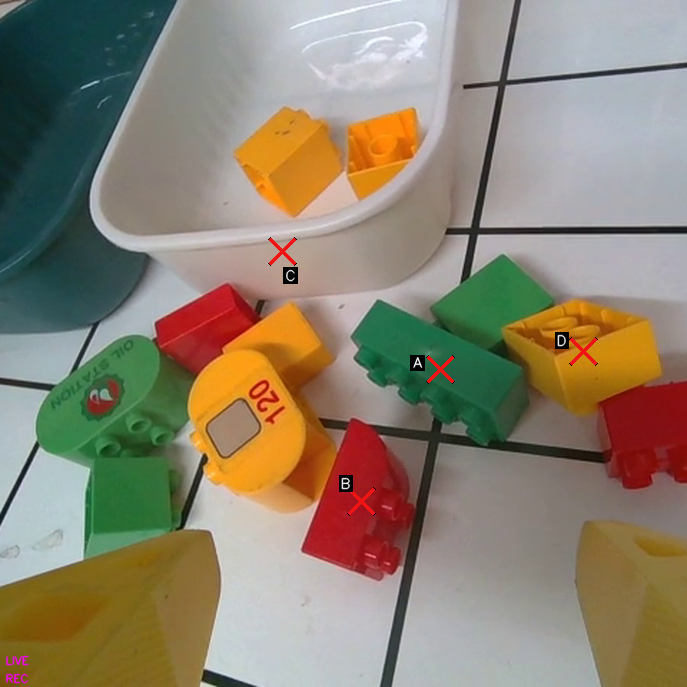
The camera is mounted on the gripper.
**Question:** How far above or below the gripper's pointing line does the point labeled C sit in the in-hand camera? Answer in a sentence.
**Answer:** In the end effector's frame, the point labeled C's up/down displacement from the approach line is 9 mm up.

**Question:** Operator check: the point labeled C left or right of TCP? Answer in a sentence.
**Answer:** Aligning the TCP with the point labeled C requires a shift to the left.

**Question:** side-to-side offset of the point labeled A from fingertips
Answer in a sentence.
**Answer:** Laterally, the point labeled A lies away from the gripper tips by 18 mm right.

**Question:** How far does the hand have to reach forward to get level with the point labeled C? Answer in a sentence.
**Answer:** Depth-wise, along the approach, the point labeled C lies in front of the fingers by 145 mm.

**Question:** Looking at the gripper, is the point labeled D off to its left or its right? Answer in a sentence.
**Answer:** To line up with the point labeled D, the gripper must shift right.

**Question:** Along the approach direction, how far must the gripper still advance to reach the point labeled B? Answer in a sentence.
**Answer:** Depth-wise, along the approach, the point labeled B lies in front of the fingers by 75 mm.

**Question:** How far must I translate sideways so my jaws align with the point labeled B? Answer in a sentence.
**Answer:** I need to move sideways to line up with the point labeled B, and the move is 9 mm left.

